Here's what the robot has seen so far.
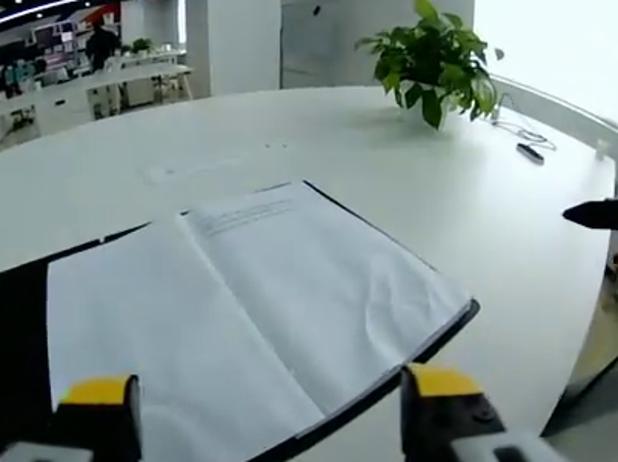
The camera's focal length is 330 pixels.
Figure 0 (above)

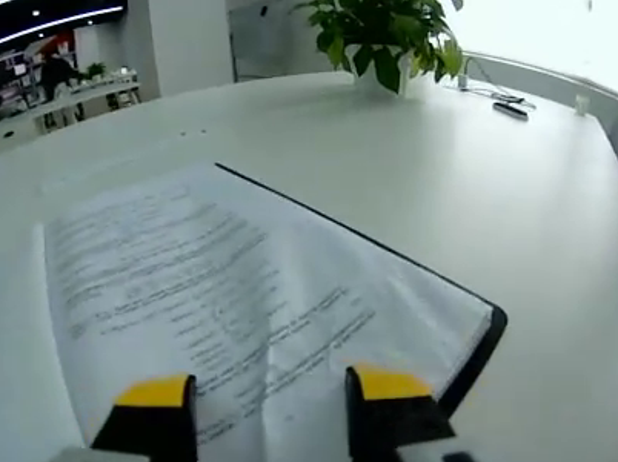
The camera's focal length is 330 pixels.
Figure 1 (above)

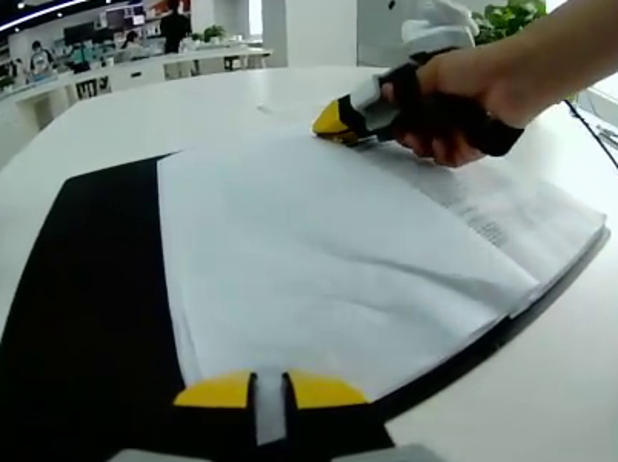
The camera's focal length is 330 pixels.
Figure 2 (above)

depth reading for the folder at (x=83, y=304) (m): 0.147
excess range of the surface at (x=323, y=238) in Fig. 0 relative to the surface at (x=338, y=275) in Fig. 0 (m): 0.049
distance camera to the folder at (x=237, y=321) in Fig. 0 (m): 0.255
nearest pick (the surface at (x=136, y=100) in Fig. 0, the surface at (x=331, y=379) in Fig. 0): surface at (x=331, y=379) in Fig. 0
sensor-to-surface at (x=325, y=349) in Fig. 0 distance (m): 0.238
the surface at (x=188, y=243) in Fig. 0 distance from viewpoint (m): 0.335
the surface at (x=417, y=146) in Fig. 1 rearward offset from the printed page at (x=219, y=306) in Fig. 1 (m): 0.246
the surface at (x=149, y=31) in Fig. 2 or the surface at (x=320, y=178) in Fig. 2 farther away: surface at (x=149, y=31) in Fig. 2
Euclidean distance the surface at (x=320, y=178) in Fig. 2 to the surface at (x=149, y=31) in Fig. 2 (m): 5.324
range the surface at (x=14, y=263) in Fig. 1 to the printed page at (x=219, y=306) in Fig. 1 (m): 0.188
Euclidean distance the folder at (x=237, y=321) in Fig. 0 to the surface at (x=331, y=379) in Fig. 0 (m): 0.091
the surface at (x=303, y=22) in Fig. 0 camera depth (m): 3.064
